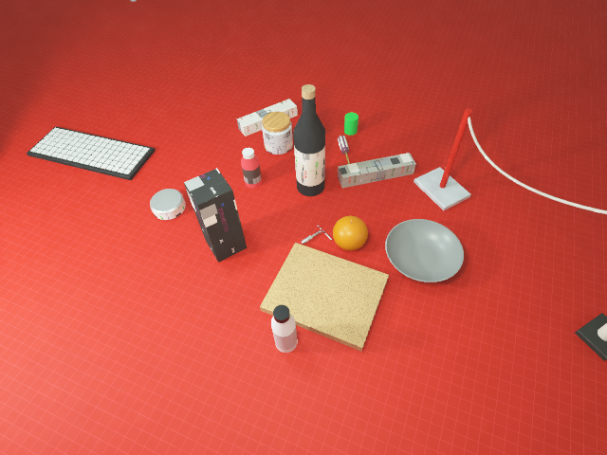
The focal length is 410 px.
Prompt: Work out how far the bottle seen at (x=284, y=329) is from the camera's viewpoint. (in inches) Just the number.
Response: 29.1

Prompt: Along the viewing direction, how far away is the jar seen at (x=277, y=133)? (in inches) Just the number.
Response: 44.0

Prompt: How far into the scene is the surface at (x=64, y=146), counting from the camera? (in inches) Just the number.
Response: 47.6

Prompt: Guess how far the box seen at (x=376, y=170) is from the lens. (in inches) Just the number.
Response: 42.3

